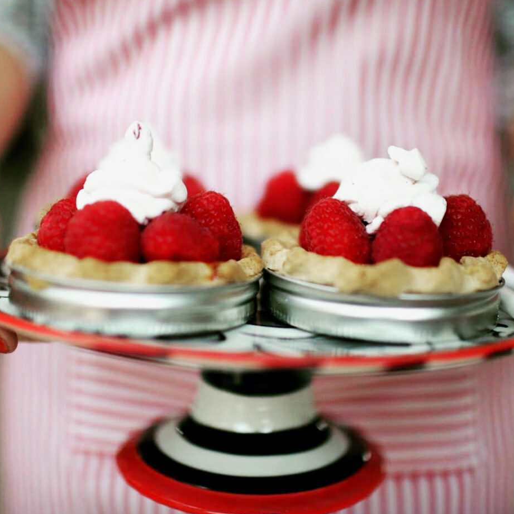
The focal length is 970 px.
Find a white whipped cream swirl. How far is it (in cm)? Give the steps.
Position in the image: (391, 188)
Edges: (334, 193), (437, 184)
Size in the image = sqrt((437 - 334)^2 + (193 - 184)^2) = 103 px
Real size: about 3.4 cm
Distance from the camera = focal length * real size / size in the image = 970 * 3.4 / 103 = 32.0 cm
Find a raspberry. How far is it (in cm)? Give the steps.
Position in the image: (178, 239)
Edges: (142, 234), (219, 245)
Size in the image = sqrt((219 - 142)^2 + (245 - 234)^2) = 78 px
Real size: about 2.3 cm
Distance from the camera = focal length * real size / size in the image = 970 * 2.3 / 78 = 28.6 cm
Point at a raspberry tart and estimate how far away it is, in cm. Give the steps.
Position in the image: (139, 228)
Edges: (17, 238), (240, 233)
Size in the image = sqrt((240 - 17)^2 + (238 - 233)^2) = 223 px
Real size: about 6.8 cm
Distance from the camera = focal length * real size / size in the image = 970 * 6.8 / 223 = 29.6 cm
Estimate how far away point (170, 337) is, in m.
0.276
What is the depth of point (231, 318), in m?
0.290
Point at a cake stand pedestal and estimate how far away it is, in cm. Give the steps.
Position in the image: (252, 452)
Edges: (119, 452), (380, 456)
Size in the image = sqrt((380 - 119)^2 + (456 - 452)^2) = 261 px
Real size: about 8.0 cm
Distance from the camera = focal length * real size / size in the image = 970 * 8.0 / 261 = 29.7 cm
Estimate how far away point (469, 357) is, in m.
0.259
